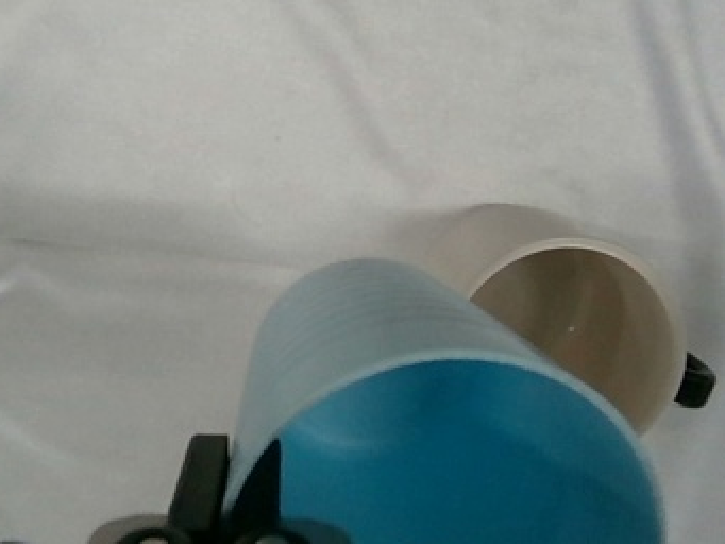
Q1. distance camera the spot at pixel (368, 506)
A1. approx. 20.6 cm

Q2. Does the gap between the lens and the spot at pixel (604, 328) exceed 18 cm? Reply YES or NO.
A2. YES

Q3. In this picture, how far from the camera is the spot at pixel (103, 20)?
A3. approx. 35.3 cm

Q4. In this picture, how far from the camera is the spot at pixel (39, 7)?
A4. approx. 34.9 cm

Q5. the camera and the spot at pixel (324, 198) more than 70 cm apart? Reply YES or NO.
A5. NO

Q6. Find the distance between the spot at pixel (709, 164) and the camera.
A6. approx. 39.8 cm

